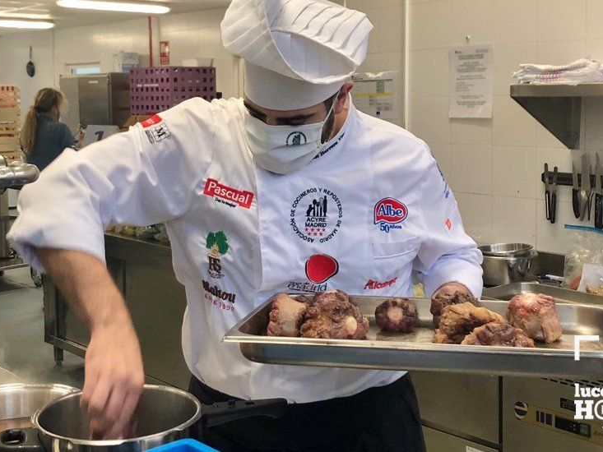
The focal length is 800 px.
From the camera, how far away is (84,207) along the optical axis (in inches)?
52.0

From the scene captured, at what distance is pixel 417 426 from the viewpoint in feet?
5.32

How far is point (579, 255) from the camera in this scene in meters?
3.01

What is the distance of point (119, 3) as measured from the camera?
7.19 m

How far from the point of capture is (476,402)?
270 cm

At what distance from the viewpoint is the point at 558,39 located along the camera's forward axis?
10.5ft

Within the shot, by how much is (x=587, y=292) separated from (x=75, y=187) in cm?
205

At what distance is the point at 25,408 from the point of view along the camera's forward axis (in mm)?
1186

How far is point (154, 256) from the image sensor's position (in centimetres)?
389

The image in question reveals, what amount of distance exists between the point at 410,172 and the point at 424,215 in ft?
0.33

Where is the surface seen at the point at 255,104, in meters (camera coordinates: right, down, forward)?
(-0.09, -0.23, 1.50)

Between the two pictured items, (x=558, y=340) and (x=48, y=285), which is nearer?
(x=558, y=340)

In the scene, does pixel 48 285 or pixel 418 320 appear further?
pixel 48 285

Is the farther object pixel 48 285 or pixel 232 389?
pixel 48 285

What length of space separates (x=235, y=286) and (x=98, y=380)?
564mm

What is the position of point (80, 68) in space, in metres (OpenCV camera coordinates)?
(-2.76, -1.96, 9.87)

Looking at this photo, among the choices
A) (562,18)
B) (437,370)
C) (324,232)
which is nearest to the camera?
(437,370)

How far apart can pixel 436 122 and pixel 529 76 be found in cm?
84

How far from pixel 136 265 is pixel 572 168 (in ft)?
7.01

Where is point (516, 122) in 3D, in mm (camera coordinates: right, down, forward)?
(902, -434, 3401)

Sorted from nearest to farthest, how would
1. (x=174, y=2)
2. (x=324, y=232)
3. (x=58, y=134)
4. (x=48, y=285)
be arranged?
(x=324, y=232) < (x=48, y=285) < (x=58, y=134) < (x=174, y=2)

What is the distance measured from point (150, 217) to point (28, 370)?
3.50m

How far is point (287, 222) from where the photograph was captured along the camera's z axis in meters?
1.53
